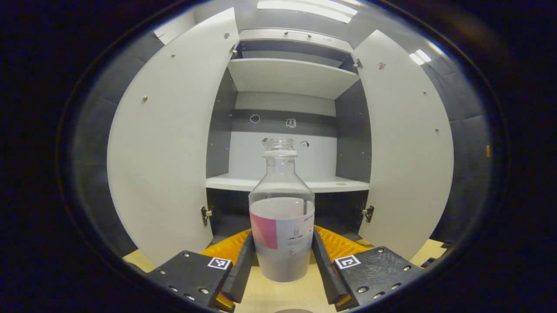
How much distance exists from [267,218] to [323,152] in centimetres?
59.7

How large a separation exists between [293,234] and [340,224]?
0.47m

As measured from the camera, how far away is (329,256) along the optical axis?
0.236 ft

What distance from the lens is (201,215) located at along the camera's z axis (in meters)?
0.28

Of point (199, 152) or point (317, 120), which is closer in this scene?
point (199, 152)

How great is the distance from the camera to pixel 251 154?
1.976 ft

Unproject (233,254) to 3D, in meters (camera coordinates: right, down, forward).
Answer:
(-0.035, 0.085, 0.081)

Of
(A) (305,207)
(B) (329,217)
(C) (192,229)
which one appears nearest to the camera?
(A) (305,207)

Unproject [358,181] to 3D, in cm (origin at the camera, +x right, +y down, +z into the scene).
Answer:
(28.7, 9.2, 43.5)

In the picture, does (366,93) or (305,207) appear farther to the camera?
(366,93)

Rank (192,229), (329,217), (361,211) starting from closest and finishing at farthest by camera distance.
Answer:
1. (192,229)
2. (361,211)
3. (329,217)

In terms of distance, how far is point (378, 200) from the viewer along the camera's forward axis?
307 millimetres

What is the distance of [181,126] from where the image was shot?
21.1 centimetres

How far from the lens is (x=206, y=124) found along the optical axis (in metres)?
0.32

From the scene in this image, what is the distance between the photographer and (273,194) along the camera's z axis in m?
0.10

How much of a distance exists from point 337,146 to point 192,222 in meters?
0.66

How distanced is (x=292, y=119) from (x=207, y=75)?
44.1 cm

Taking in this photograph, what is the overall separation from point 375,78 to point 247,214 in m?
0.76

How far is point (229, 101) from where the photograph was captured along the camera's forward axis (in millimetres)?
512

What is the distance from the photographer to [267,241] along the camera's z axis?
9.5cm

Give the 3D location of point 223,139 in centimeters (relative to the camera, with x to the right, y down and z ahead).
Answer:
(-21.2, -8.6, 49.5)

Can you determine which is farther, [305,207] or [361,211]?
[361,211]

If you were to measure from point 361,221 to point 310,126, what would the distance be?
0.51 metres
